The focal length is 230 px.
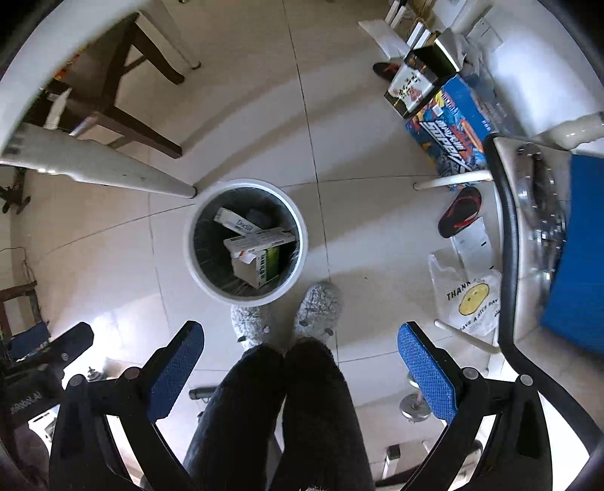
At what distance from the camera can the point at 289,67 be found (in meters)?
0.64

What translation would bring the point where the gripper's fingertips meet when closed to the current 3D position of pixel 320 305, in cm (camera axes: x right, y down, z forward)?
(5.7, 10.1, 52.6)

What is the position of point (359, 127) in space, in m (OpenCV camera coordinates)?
(0.194, -0.425, 0.663)

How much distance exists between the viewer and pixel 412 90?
0.50 metres

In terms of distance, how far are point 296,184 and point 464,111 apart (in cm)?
53.2

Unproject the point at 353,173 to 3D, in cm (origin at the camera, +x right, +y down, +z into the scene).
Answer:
(16.6, -25.7, 67.9)

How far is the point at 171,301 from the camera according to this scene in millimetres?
733

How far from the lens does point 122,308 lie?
0.74m

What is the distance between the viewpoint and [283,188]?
2.260ft

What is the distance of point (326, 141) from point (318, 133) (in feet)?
0.12

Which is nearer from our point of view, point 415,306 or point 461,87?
point 461,87

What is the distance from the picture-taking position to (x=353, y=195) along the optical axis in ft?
2.25

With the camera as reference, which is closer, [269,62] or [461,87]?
[461,87]

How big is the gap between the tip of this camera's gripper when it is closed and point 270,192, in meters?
0.35

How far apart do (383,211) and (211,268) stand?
524 mm

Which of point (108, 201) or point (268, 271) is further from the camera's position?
point (108, 201)

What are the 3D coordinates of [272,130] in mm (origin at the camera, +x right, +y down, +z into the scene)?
(-88, -407, 671)

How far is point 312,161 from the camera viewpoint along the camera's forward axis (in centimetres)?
67.8

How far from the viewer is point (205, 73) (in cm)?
64.8

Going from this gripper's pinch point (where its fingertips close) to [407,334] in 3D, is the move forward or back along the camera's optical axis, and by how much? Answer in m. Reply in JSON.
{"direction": "back", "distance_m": 0.030}

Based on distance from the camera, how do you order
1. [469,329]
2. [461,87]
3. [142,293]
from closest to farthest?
1. [461,87]
2. [469,329]
3. [142,293]

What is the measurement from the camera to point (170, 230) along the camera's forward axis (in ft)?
2.33

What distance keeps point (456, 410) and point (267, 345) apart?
0.62 meters

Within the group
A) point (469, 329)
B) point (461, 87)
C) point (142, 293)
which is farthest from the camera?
point (142, 293)

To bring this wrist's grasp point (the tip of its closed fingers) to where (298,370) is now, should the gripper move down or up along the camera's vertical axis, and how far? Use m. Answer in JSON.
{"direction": "down", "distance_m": 0.230}

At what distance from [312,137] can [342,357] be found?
73.4cm

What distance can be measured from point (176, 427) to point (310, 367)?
2.955ft
